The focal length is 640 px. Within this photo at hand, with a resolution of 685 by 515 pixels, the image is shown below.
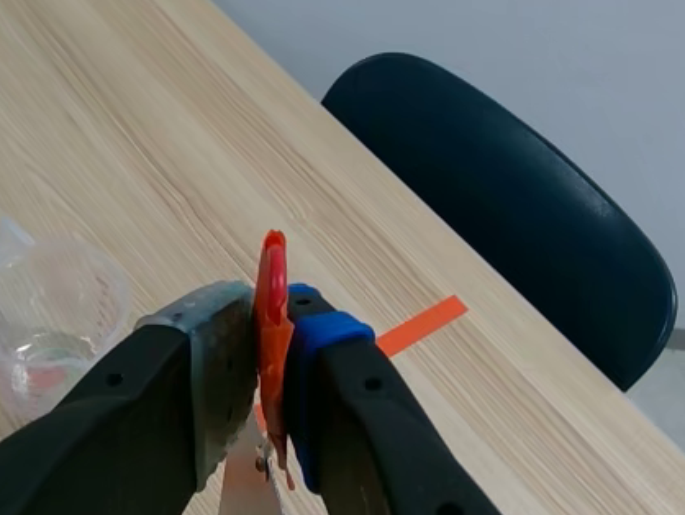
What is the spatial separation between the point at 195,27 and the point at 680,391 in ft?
4.866

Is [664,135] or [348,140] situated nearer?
[348,140]

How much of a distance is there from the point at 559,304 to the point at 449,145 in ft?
0.638

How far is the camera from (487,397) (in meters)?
0.508

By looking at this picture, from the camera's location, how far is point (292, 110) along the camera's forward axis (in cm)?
69.2

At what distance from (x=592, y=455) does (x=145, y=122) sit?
1.613ft

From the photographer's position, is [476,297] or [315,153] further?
[315,153]

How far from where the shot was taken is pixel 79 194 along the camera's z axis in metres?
0.531

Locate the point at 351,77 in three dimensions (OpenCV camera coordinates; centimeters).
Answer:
(0.9, -19.5, 71.0)

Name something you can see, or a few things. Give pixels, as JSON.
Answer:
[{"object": "red clip", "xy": [272, 291]}]

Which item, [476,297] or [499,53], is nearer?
[476,297]

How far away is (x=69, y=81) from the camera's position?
0.623m

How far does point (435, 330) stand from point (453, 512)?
1.582 feet

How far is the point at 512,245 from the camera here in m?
0.638

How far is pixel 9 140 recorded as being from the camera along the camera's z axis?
54.9 centimetres

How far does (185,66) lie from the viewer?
2.270 ft

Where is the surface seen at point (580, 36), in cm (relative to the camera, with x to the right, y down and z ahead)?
(36.4, -33.6, 100.4)

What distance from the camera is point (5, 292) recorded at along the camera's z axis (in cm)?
38.5
